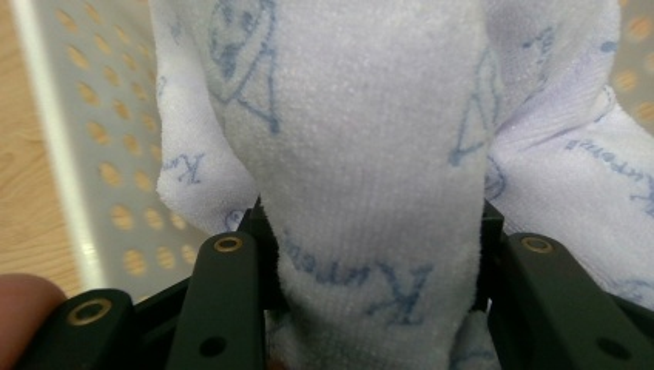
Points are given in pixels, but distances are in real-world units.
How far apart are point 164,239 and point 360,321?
7.4 centimetres

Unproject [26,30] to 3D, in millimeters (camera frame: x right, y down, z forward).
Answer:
(-94, -48, 104)

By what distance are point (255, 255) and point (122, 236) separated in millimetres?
59

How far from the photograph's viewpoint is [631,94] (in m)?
0.138

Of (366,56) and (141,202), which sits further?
(141,202)

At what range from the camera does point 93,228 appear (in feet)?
0.315

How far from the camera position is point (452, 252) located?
0.212 ft

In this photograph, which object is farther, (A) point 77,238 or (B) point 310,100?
(A) point 77,238

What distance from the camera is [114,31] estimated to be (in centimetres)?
14.5

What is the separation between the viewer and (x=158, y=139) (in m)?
0.148

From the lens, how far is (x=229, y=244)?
0.078 m

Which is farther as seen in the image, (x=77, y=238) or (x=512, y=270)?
(x=77, y=238)

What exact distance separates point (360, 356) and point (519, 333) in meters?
0.031

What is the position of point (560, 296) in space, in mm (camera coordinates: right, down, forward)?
(41, 20, 59)

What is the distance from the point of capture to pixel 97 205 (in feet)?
0.331

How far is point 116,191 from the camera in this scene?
0.363ft

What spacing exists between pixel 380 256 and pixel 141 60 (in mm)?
156

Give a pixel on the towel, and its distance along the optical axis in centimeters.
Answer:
[370, 154], 5.5 centimeters
